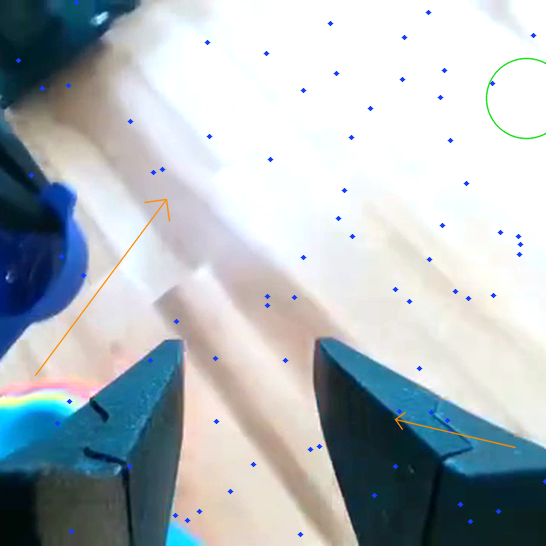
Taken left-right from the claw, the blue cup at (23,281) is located 3.3 in left.
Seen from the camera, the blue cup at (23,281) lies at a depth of 7.7 in.
